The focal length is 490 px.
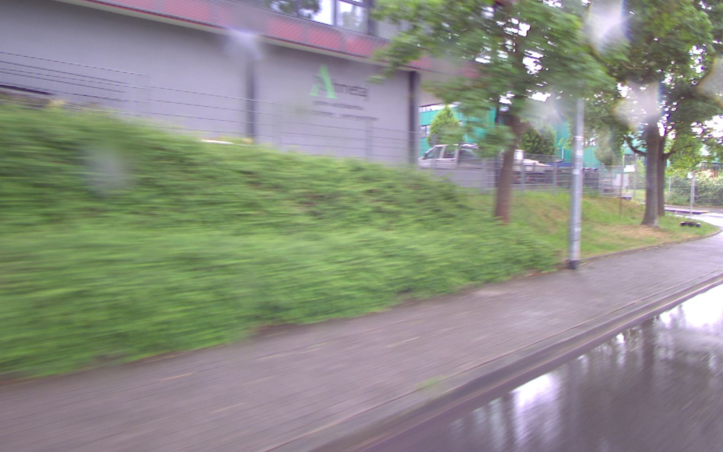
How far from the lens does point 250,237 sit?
6011 mm

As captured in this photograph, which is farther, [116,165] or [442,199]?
[442,199]

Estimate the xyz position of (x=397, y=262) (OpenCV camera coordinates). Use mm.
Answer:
(452, 428, 6212)

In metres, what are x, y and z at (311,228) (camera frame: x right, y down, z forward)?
(-0.71, 0.03, 6.95)

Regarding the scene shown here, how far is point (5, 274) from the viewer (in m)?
3.75

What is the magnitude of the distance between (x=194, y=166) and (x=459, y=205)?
596 cm

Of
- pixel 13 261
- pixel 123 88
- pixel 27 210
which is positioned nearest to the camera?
pixel 13 261

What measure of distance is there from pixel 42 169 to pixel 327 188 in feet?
12.5

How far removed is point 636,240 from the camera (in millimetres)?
12689

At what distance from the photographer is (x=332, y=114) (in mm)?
13963

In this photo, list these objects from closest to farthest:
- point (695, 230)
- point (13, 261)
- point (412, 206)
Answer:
point (13, 261) → point (412, 206) → point (695, 230)

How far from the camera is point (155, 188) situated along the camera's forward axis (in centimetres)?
587

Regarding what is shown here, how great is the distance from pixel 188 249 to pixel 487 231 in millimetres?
5165

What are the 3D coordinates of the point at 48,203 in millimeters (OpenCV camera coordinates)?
(-3289, -232, 5153)

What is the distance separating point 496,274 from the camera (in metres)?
7.59

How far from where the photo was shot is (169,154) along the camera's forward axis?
631cm

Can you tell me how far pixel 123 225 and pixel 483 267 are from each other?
4929 millimetres

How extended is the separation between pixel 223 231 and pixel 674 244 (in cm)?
1216

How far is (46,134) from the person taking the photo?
18.3 feet

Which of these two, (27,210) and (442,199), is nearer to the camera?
(27,210)

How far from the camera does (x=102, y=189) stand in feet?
18.1

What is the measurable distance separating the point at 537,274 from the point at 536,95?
2783 millimetres

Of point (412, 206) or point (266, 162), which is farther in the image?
point (412, 206)
